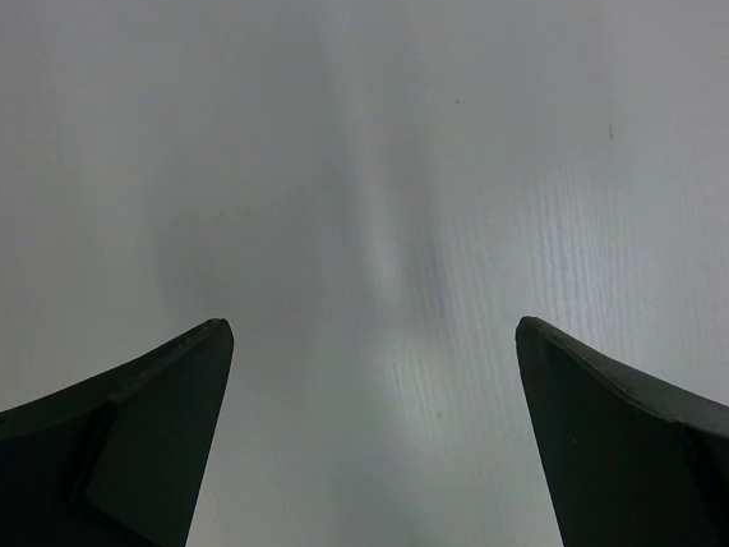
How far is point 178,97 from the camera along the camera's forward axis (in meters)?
0.25

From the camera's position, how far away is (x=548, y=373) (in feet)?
0.40

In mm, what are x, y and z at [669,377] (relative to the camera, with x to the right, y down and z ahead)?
(170, 58, 273)

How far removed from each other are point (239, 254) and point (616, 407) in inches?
8.13

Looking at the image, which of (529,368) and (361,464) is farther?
(361,464)

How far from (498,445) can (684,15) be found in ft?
0.83

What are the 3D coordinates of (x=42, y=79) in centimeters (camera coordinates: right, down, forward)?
(-16.3, -9.8, 25.0)

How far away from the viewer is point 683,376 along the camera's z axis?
27.4 cm

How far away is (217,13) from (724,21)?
27.0 centimetres

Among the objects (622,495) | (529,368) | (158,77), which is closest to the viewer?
(622,495)

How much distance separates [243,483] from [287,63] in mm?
222

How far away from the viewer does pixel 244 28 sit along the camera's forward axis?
0.828ft

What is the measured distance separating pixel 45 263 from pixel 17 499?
0.23m

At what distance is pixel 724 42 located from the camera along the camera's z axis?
0.867 ft

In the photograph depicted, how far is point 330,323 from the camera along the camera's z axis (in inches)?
10.37

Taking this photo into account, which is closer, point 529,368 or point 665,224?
point 529,368

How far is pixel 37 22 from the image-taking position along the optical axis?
248 millimetres

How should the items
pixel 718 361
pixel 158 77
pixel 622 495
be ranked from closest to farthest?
pixel 622 495
pixel 158 77
pixel 718 361

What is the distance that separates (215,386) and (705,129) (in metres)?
0.28

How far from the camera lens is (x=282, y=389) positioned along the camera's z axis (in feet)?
0.87

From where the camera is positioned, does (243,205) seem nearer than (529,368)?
No

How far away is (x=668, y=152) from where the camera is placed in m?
0.27

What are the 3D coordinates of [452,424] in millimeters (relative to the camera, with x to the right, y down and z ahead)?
(48, 82, 269)
